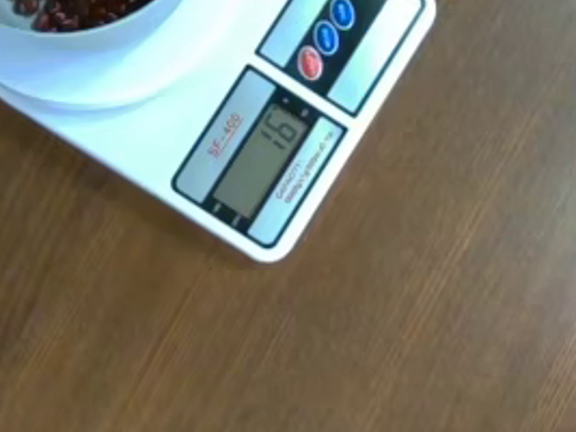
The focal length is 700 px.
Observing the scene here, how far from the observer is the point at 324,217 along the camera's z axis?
0.340 metres

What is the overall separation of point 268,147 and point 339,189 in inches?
1.65

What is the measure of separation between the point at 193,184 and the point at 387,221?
0.310 feet

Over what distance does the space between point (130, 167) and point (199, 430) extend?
12.6cm

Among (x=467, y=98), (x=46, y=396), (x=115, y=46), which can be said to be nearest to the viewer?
(x=115, y=46)

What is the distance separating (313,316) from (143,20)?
153 mm

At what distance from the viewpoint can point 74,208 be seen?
13.33 inches

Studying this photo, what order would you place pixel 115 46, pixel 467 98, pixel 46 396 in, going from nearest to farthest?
pixel 115 46 → pixel 46 396 → pixel 467 98

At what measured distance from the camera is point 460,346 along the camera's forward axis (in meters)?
0.331

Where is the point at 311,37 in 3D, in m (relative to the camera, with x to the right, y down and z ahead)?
(0.011, -0.083, 0.332)

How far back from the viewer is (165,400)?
325 millimetres

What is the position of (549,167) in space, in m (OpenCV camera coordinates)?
(0.126, -0.023, 0.345)

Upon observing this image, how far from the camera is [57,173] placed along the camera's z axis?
0.341m

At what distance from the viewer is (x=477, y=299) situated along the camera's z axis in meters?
0.335

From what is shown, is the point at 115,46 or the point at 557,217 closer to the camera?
the point at 115,46

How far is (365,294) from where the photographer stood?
0.334 meters

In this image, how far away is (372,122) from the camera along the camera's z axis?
1.138 feet

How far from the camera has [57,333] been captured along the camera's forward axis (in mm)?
329

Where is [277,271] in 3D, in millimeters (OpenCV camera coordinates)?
(-6, 27, 335)

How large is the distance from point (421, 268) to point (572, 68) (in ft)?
0.412

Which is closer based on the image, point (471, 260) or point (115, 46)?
point (115, 46)

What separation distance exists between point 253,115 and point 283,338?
105 millimetres
